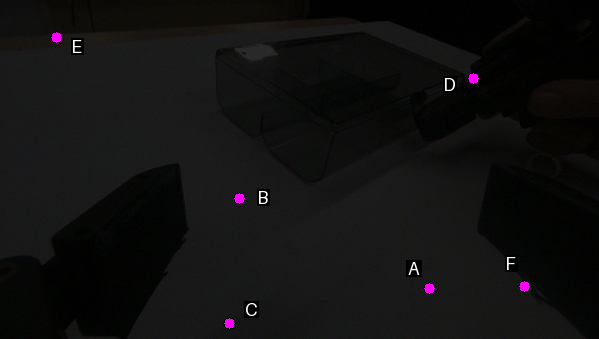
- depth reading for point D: 22.9cm
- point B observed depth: 18.2cm
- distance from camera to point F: 16.4cm
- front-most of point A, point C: point C
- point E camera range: 36.8cm
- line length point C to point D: 23.1cm
